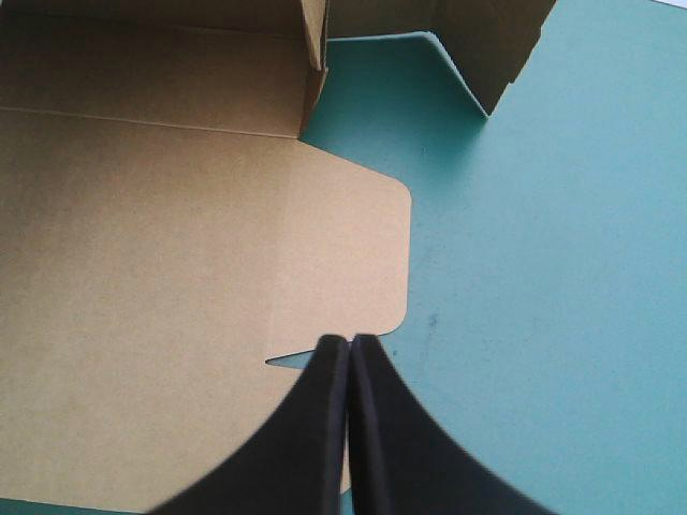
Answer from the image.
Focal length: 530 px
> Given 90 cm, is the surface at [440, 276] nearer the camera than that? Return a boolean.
true
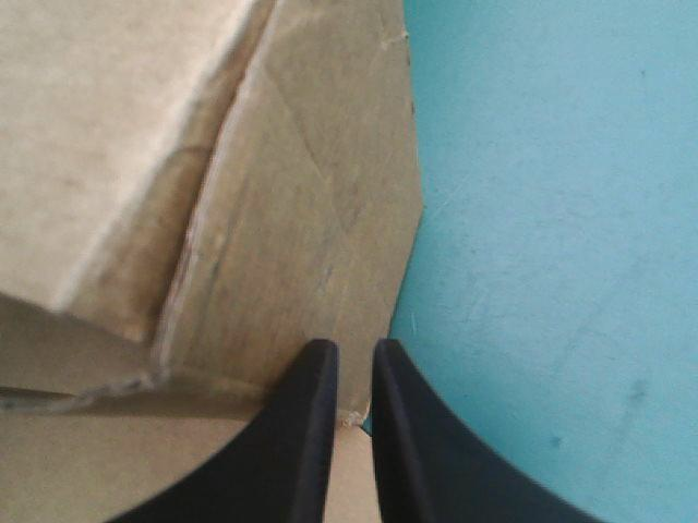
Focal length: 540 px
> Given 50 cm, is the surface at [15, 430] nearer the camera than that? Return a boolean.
true
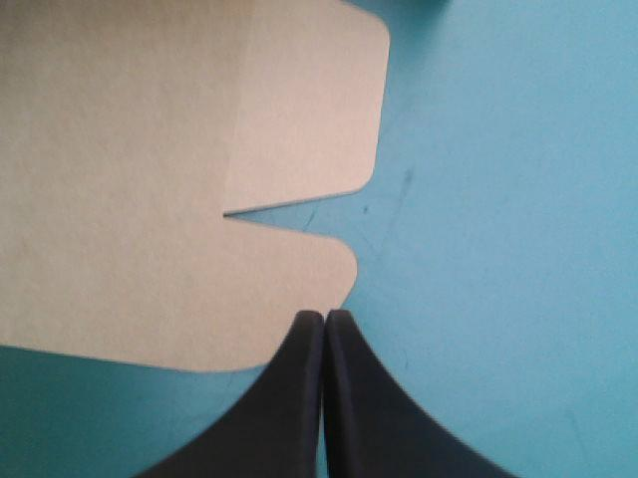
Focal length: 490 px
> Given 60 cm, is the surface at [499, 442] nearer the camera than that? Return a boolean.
true
